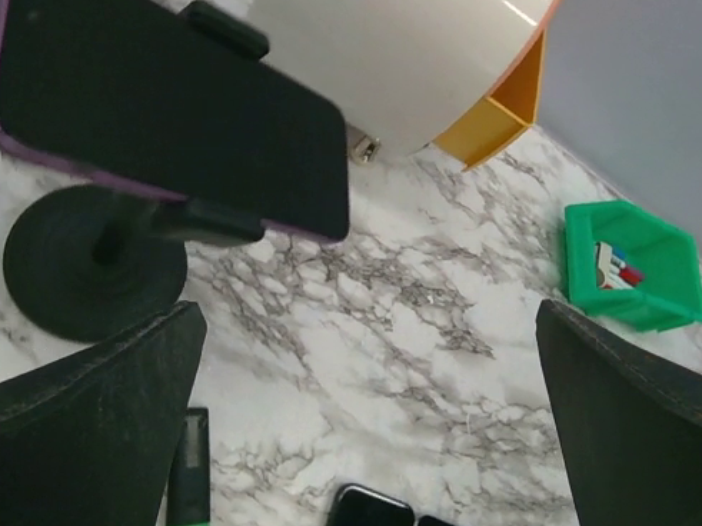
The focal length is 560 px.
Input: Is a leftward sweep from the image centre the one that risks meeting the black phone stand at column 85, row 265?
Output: yes
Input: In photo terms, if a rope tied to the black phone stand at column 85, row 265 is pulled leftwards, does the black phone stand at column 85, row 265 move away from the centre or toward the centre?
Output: away from the centre
